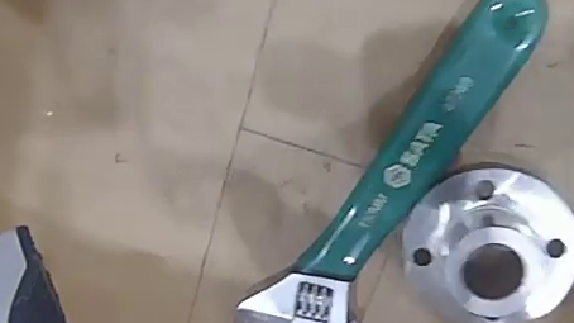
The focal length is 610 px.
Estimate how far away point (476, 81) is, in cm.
17.4
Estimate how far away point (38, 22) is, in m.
0.19
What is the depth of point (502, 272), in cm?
19.1
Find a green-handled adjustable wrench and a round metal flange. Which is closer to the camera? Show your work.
Green-handled adjustable wrench: at (310, 302), depth ≈ 20.9 cm
Round metal flange: at (489, 246), depth ≈ 18.8 cm
Comparison: 18.8 < 20.9
Closer: round metal flange
